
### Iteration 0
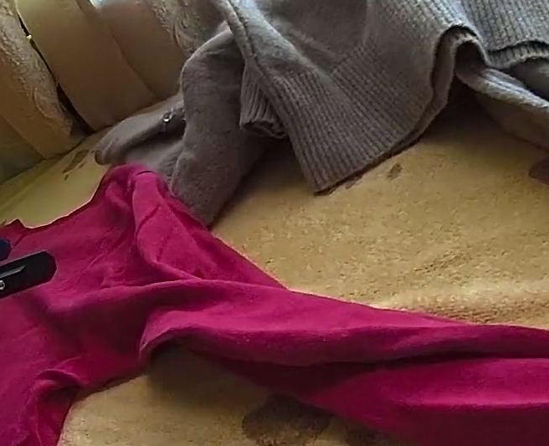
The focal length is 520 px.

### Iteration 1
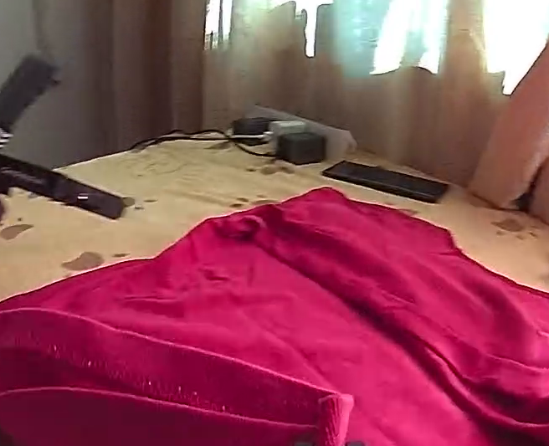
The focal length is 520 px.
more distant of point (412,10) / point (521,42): point (412,10)
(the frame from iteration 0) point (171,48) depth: 54.1 centimetres
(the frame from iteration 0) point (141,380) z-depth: 24.9 centimetres
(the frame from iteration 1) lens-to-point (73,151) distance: 135.2 centimetres
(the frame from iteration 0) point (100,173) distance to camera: 51.6 centimetres
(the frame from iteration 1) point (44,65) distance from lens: 34.9 centimetres
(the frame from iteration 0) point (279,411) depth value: 19.7 centimetres
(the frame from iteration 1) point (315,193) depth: 58.2 centimetres
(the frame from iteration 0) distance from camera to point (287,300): 20.8 centimetres
